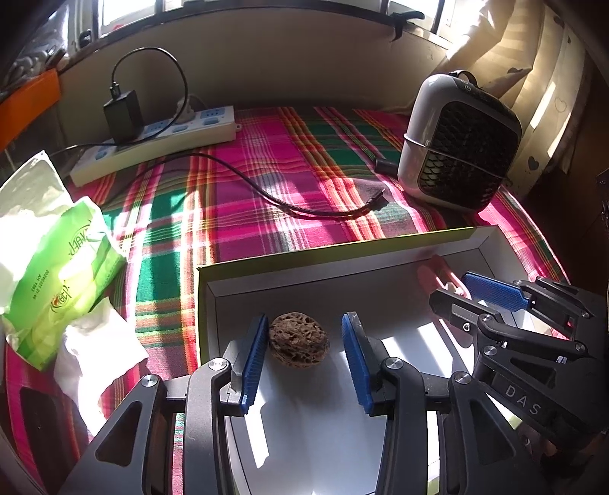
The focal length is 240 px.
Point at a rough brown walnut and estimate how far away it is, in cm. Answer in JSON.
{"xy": [299, 342], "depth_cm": 10.3}
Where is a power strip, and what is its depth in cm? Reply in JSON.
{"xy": [212, 126], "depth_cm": 23.2}
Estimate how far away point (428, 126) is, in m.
0.15
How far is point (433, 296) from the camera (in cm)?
13.7
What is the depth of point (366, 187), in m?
0.22
